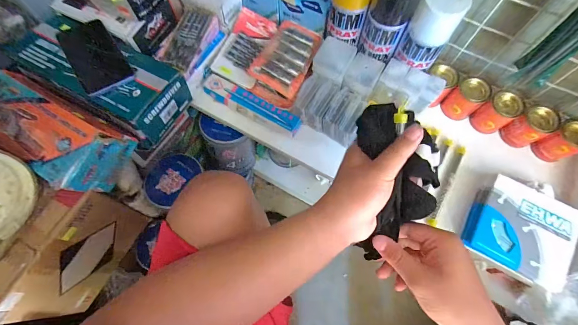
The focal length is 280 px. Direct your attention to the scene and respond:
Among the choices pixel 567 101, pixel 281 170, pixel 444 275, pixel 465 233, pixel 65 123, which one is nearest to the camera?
pixel 444 275

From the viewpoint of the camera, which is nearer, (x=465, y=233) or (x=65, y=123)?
(x=65, y=123)

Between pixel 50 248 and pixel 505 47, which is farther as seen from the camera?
pixel 505 47

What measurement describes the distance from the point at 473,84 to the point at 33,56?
75.1cm

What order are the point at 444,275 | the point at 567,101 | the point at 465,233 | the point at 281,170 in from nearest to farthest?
the point at 444,275, the point at 465,233, the point at 567,101, the point at 281,170

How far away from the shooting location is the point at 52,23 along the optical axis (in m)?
0.48

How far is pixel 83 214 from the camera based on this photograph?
42.8cm

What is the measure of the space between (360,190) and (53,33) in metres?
0.57

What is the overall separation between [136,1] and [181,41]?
8.7 cm

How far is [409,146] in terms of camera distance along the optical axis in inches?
11.11

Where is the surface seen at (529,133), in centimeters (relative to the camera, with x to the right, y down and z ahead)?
(40.8, -5.0, 47.4)

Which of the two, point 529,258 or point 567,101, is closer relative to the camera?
point 529,258

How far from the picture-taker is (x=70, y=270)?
453mm

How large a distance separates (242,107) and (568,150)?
1.848 ft

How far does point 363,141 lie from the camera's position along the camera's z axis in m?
0.31

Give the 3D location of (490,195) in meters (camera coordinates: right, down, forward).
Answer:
(0.320, 0.052, 0.445)

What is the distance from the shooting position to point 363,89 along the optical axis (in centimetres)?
48.5

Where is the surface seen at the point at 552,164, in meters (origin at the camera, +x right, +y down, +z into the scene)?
(0.467, 0.003, 0.497)

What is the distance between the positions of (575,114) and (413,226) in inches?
18.03

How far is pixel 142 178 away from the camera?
1.755 ft

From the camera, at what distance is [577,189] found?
0.46m

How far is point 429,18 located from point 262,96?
296mm

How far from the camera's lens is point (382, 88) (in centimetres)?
47.8
